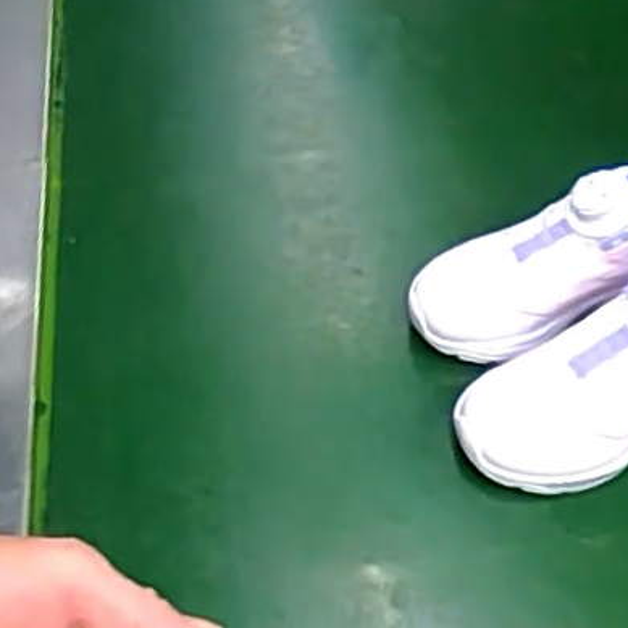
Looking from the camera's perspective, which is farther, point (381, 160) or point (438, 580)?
point (381, 160)

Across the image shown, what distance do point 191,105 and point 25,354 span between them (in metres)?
0.28

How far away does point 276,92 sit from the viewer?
2.771 ft

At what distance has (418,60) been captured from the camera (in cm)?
87.3

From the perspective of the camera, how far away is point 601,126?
0.79 m

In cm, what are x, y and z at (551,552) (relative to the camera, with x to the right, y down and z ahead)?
(14.5, 14.4, 61.2)

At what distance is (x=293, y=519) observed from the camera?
24.78 inches

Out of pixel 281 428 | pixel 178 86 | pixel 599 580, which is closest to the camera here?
pixel 599 580

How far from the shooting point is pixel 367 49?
2.900 ft

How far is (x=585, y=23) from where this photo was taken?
0.88 meters

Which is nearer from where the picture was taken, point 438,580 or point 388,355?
point 438,580

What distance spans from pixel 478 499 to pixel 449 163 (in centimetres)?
28.2

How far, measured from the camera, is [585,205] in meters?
0.63

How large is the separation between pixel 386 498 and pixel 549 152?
0.32 m

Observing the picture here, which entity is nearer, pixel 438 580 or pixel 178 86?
pixel 438 580

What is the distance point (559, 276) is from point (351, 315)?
0.15 meters

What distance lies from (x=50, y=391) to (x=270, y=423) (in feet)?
0.51

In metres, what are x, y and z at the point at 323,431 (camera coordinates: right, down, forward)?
(0.006, 0.078, 0.663)

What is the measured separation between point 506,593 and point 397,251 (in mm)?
259

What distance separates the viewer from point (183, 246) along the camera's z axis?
75.7 centimetres

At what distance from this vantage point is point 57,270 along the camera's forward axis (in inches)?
29.48

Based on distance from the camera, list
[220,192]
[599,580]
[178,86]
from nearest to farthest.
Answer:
[599,580], [220,192], [178,86]

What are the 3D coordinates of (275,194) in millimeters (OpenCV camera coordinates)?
(-31, -97, 780)
